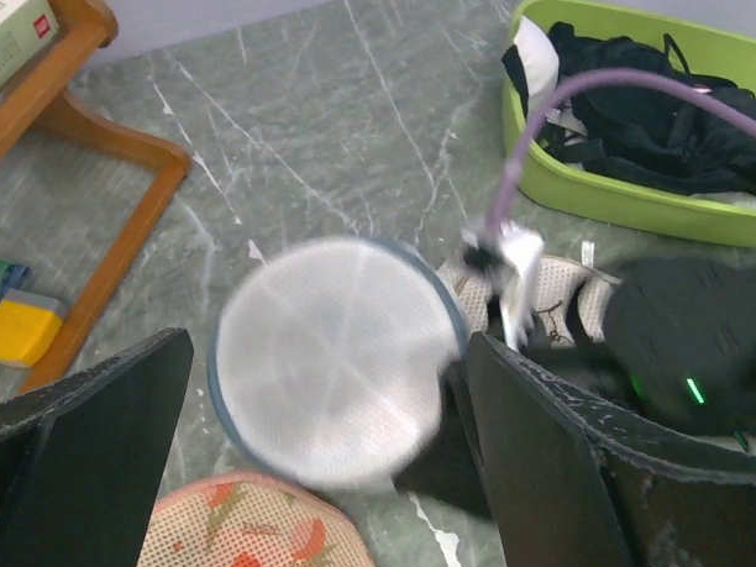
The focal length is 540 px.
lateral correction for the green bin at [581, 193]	Right.
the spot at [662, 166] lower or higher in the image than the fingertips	Higher.
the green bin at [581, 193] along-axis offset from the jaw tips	30.5 cm.
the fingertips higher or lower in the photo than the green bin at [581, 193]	Lower.
